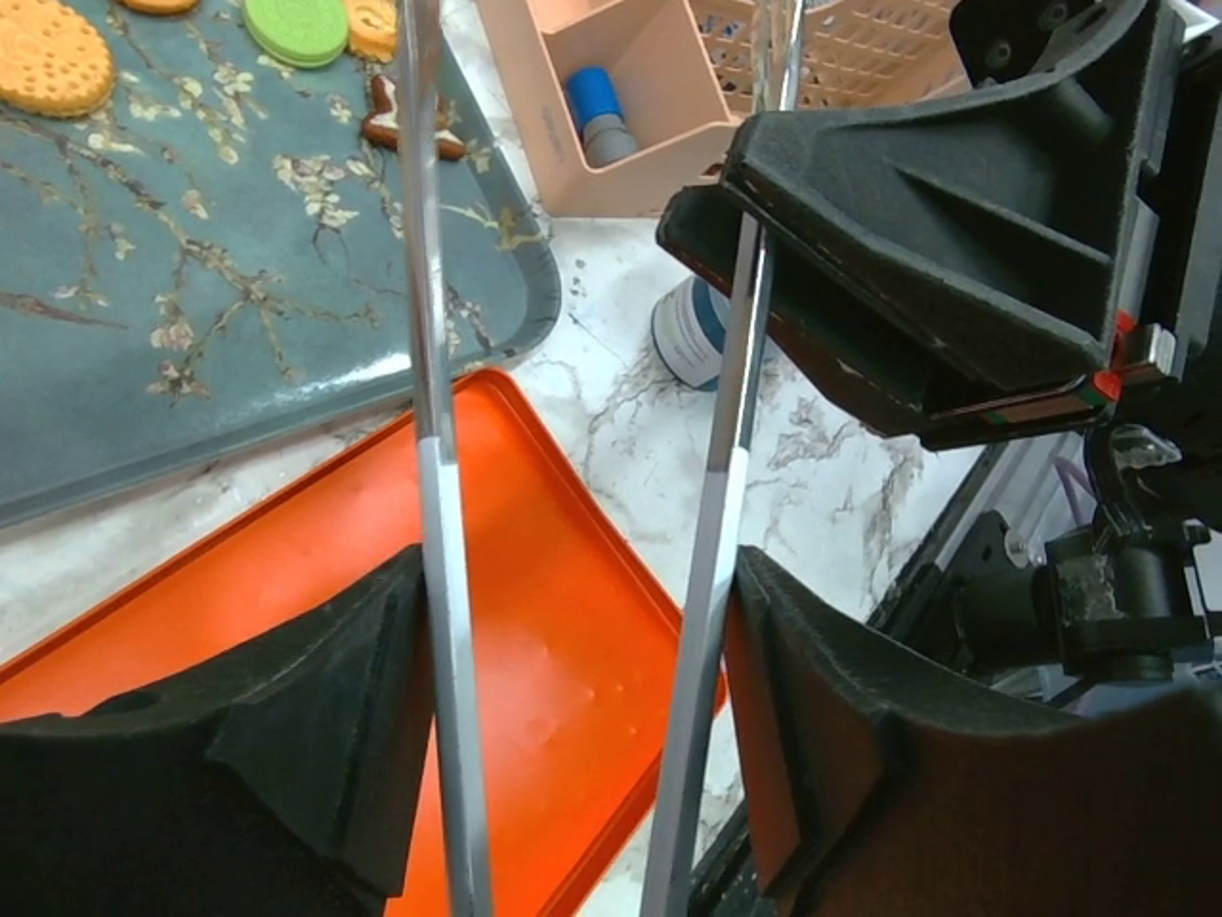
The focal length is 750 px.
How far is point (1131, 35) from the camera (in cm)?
16.5
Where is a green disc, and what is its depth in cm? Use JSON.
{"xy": [302, 33], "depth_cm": 33.5}
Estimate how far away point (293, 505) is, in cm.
29.2
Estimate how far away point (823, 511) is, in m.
0.47
